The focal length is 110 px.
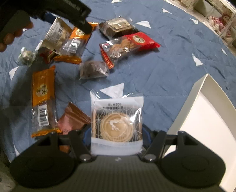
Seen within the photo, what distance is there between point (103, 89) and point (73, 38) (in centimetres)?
12.6

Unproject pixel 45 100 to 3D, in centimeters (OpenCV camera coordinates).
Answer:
(-11.4, -0.1, 14.4)

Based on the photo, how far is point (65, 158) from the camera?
5.2 cm

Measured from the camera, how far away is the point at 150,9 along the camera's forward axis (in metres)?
0.270

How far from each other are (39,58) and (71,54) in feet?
0.299

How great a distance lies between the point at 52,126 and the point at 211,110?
0.314 meters

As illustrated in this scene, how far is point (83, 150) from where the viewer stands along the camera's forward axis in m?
0.063

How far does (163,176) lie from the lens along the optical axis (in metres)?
0.040

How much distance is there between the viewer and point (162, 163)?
5.0cm

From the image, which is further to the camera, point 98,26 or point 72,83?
point 98,26

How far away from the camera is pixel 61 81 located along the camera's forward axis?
186 mm

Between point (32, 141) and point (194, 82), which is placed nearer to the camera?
point (32, 141)

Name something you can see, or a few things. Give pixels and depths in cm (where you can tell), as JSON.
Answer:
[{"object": "mooncake packet", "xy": [116, 122]}, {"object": "white box", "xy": [206, 112], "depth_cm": 18.2}]

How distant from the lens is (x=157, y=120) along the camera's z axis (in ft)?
0.586

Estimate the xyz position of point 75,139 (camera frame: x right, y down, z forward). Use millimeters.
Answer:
(-34, 30, 78)

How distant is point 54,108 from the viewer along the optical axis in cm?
15.9

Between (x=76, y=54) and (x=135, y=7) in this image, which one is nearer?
(x=76, y=54)

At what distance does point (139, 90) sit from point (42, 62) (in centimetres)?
21.4
